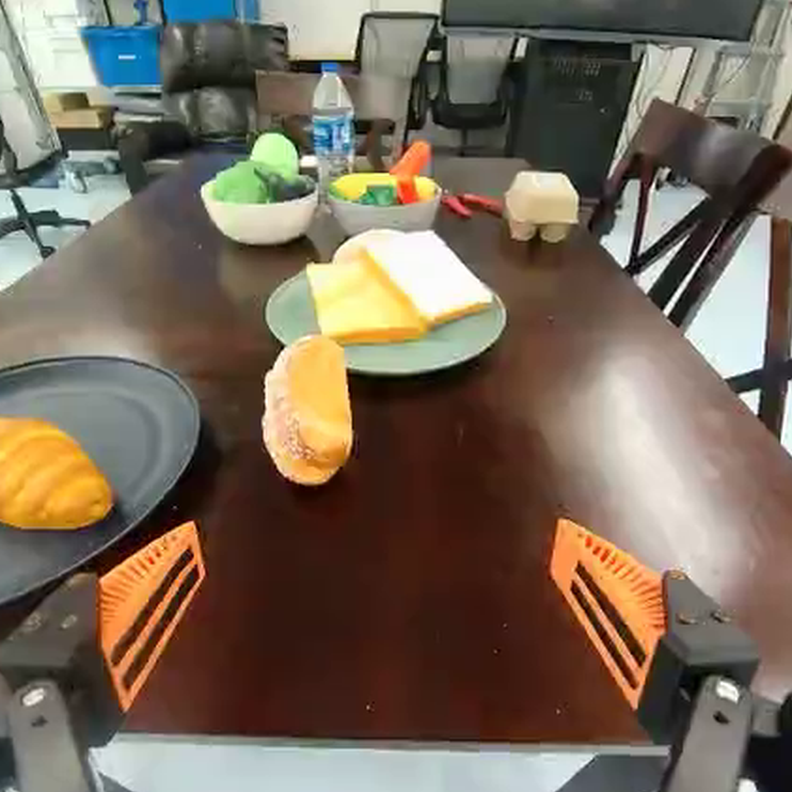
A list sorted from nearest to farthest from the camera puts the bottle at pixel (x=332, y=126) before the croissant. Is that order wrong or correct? wrong
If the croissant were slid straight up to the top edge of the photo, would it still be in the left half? yes
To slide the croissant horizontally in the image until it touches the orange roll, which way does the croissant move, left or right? right
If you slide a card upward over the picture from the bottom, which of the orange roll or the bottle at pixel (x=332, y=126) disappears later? the bottle
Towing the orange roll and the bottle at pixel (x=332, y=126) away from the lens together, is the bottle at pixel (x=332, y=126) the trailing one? no
